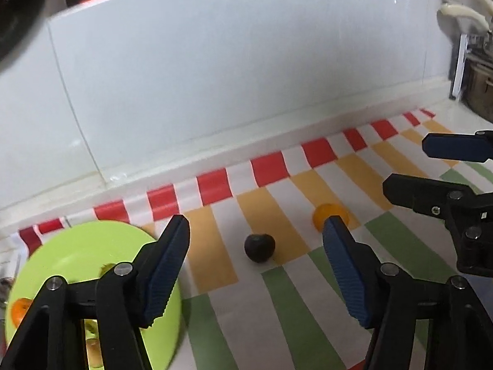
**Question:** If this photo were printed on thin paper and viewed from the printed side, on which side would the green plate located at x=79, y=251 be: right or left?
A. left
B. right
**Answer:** A

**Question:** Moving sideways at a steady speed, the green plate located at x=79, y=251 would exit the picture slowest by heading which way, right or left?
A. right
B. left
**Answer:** A

